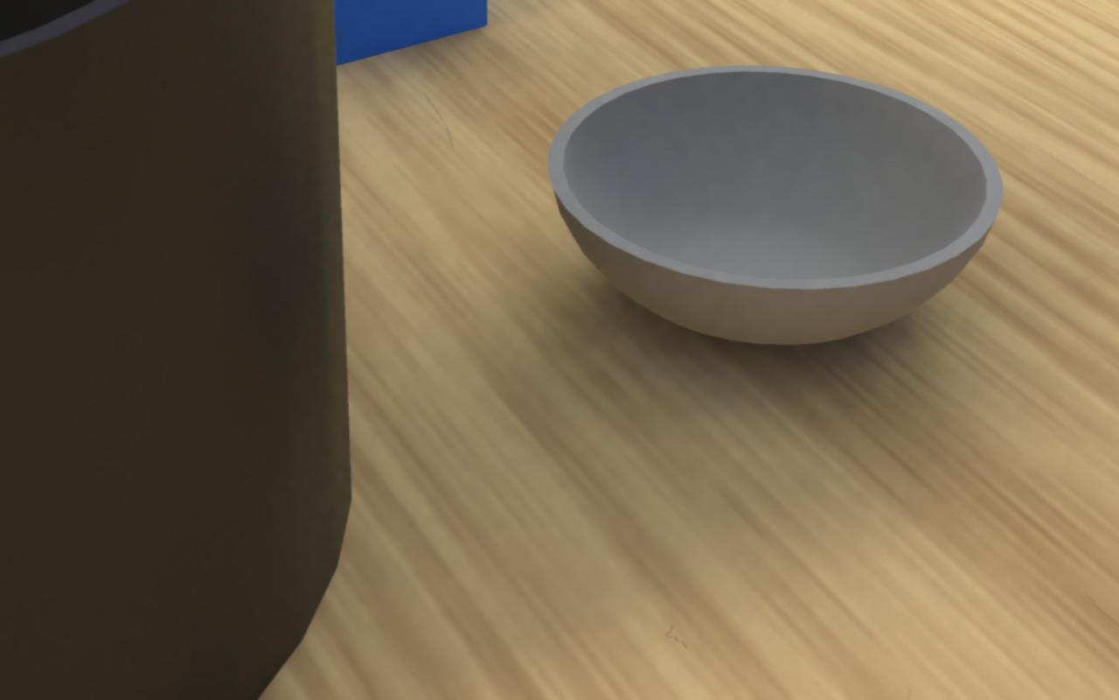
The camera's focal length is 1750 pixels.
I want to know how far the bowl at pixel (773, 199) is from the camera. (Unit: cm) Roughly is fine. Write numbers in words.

Thirty-seven centimetres

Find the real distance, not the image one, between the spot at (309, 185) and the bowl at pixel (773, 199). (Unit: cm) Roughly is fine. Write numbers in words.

Sixteen centimetres

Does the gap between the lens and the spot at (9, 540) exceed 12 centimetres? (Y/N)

Y

